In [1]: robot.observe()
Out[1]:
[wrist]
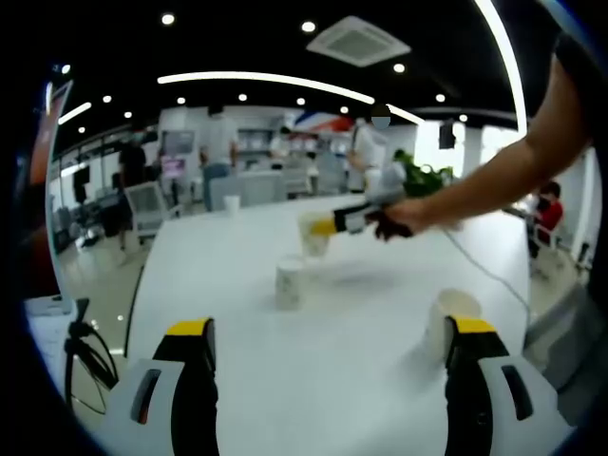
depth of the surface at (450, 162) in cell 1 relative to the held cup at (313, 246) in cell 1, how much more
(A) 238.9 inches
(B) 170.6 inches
B
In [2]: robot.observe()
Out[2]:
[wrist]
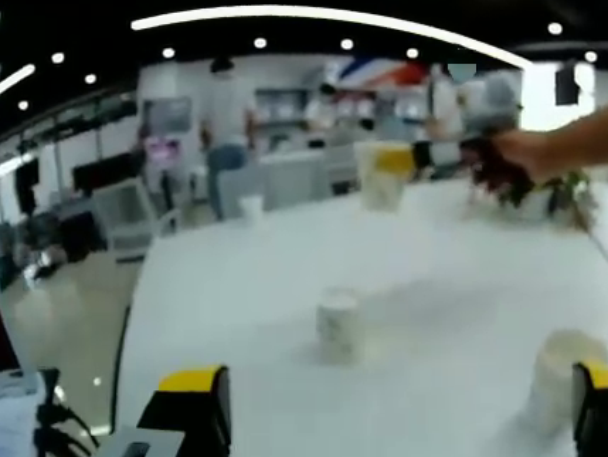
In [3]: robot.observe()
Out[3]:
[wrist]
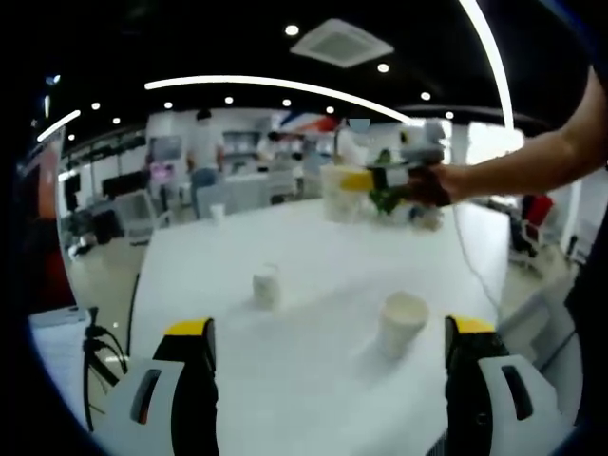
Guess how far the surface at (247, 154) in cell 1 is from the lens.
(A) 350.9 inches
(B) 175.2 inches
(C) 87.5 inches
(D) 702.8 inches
B
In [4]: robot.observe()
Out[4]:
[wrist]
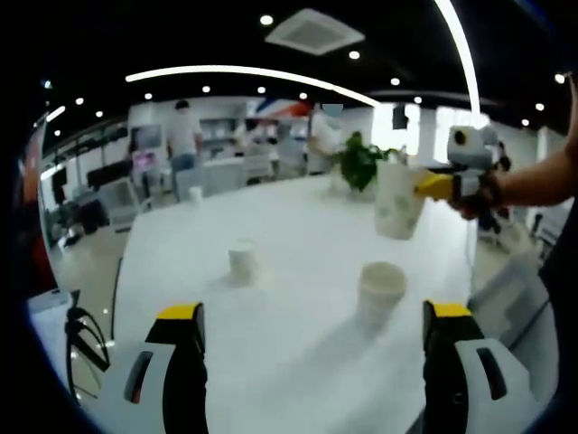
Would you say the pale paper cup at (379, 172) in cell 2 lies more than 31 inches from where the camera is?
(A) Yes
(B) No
B
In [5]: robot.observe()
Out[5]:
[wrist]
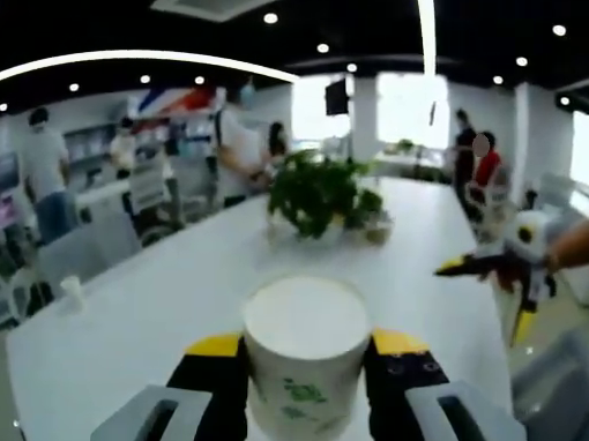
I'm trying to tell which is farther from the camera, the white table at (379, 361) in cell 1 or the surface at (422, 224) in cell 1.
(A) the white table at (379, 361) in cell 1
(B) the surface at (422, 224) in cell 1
B
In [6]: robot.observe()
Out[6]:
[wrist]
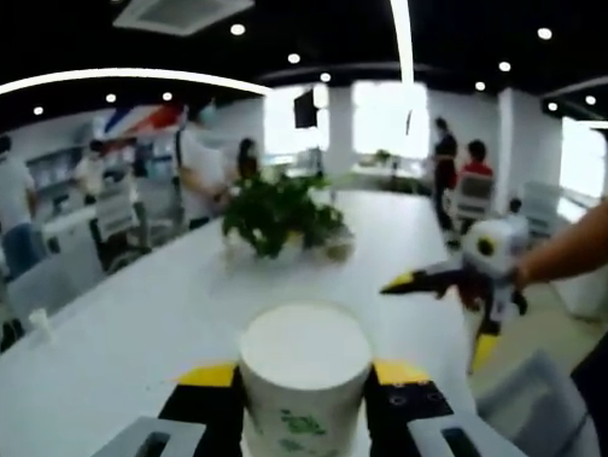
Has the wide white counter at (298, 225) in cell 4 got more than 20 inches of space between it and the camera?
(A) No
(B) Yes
B
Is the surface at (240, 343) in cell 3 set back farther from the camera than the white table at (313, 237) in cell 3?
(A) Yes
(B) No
B
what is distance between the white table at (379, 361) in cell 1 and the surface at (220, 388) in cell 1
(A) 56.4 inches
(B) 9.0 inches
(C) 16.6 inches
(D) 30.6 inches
B
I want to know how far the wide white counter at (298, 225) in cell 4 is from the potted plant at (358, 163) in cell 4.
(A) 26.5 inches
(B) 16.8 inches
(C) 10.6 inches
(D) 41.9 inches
B
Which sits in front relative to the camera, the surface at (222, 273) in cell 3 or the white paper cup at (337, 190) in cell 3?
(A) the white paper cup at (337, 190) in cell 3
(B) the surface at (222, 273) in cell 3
A
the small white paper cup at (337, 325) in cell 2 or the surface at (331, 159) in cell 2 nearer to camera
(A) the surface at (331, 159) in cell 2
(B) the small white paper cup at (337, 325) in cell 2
B
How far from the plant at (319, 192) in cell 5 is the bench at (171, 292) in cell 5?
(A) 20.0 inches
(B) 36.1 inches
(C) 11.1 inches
A
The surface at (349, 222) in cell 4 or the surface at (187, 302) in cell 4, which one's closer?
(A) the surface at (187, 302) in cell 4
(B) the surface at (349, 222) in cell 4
A
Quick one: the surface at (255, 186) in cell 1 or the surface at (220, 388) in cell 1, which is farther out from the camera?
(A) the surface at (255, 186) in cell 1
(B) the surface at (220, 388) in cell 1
A
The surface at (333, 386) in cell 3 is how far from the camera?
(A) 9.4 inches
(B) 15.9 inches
A
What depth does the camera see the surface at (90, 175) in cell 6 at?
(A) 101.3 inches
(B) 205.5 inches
A
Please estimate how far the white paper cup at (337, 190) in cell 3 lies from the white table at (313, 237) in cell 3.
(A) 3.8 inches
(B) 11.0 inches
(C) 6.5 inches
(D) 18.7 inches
D
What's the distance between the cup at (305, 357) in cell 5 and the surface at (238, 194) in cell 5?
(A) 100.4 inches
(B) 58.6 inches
B
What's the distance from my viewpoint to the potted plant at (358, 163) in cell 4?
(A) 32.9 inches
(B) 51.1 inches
A
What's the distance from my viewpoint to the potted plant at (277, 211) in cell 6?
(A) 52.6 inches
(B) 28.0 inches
B
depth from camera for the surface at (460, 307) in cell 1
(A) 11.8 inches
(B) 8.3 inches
B
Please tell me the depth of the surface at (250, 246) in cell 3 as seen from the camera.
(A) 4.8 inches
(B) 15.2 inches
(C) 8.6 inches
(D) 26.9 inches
D
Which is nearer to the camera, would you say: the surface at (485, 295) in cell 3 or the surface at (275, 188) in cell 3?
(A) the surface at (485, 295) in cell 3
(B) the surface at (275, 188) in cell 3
A
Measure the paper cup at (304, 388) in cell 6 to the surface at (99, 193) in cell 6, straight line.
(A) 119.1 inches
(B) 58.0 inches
A
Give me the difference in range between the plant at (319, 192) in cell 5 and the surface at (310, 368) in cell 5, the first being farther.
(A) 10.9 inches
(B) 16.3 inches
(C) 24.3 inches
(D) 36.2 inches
C
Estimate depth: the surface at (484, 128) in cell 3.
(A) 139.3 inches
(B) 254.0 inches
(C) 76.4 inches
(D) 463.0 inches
A
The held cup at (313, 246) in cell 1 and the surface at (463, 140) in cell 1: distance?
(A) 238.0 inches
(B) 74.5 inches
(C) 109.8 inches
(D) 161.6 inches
A
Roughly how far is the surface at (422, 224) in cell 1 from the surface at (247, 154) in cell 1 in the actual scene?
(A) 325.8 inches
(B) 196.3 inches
B
